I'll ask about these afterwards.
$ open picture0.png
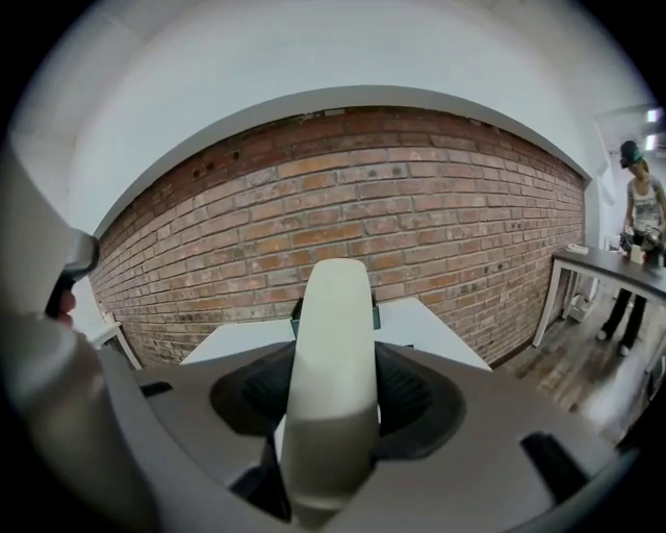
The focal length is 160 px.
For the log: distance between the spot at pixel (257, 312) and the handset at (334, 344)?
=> 0.592 meters.
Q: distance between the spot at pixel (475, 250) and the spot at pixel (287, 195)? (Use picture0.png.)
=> 0.753 meters.
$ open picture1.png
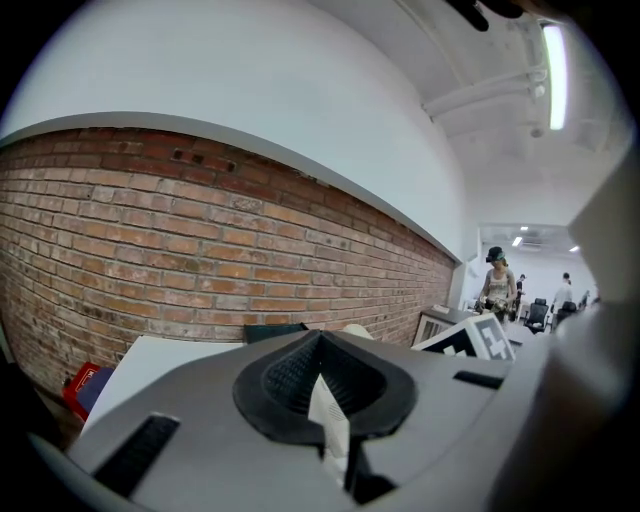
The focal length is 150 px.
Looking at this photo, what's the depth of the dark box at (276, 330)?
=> 0.538 meters.
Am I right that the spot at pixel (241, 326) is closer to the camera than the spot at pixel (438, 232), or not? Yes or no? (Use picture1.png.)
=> Yes.
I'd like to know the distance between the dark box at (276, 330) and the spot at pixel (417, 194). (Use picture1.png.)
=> 1.092 meters.
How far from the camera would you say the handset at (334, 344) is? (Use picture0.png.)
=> 0.083 meters.
